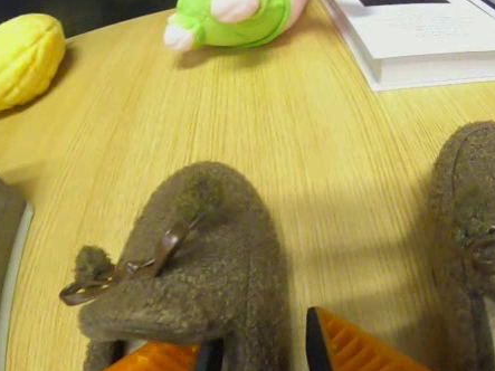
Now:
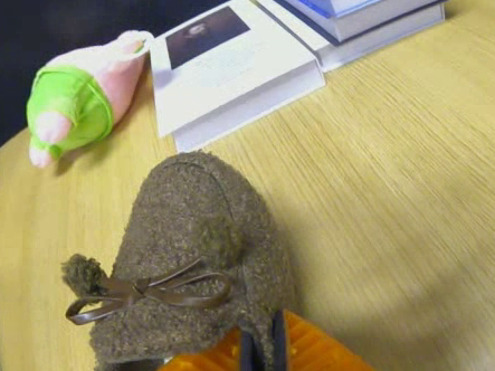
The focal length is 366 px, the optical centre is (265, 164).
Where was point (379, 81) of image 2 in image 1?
out of view
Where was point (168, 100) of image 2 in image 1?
[368, 28]
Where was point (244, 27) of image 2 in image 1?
out of view
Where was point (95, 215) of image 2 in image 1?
[238, 120]
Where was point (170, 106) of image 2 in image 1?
[376, 36]
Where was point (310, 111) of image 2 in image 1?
out of view
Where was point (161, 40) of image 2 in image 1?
out of view
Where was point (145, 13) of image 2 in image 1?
out of view
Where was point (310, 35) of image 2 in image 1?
out of view
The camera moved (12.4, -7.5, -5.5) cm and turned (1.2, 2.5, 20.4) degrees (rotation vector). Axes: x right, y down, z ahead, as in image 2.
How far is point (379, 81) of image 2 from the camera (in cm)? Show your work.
Match in image 1: out of view, so can't triangulate
Estimated depth ≈ 30.7 cm
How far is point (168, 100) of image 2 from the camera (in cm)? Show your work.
Match in image 1: (368, 28)
Lens distortion: too large to triangulate
Estimated depth ≈ 34.9 cm
